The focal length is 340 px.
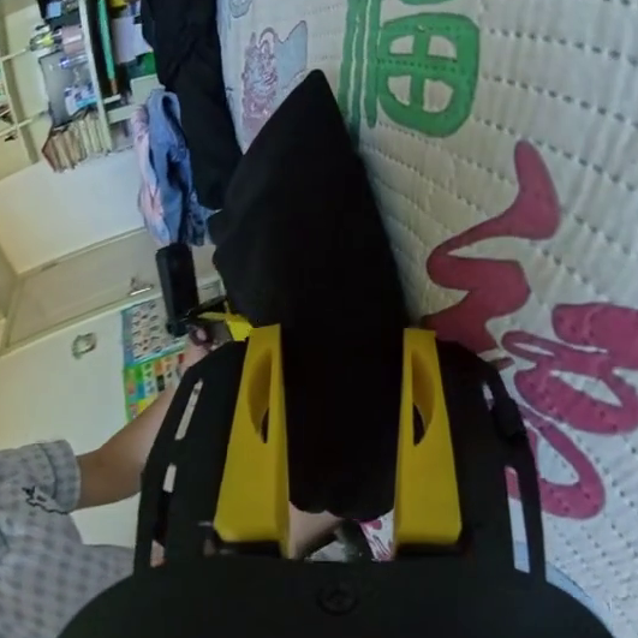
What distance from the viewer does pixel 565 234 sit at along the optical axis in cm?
6.7

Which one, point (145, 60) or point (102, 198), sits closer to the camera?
point (145, 60)

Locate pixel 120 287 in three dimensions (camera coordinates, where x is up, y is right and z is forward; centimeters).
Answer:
(22.0, -132.6, 207.4)

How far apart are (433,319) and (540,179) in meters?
0.07

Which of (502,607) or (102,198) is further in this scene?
(102,198)

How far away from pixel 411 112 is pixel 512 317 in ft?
0.25

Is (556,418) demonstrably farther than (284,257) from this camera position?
No

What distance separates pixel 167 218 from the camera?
1.518 feet

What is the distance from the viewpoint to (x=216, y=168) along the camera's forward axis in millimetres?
359

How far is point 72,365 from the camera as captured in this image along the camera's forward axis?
1696 millimetres

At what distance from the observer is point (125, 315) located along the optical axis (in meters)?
1.93

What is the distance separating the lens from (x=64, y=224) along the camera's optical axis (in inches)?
83.89

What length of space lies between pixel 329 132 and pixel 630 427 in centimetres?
14.7

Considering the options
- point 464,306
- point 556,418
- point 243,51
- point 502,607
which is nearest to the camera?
point 502,607

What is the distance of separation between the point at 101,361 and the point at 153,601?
2087mm

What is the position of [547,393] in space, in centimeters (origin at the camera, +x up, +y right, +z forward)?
(-2.1, 6.7, 8.4)

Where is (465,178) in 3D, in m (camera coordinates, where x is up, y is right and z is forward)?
(0.043, 0.043, 0.092)

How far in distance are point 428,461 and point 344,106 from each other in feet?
0.49

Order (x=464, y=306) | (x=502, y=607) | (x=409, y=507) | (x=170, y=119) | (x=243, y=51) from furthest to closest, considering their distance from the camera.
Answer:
(x=170, y=119) > (x=243, y=51) > (x=464, y=306) > (x=409, y=507) > (x=502, y=607)

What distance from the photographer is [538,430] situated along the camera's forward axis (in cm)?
9.0

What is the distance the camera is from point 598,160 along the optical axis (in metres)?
0.05

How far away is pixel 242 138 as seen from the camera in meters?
0.32
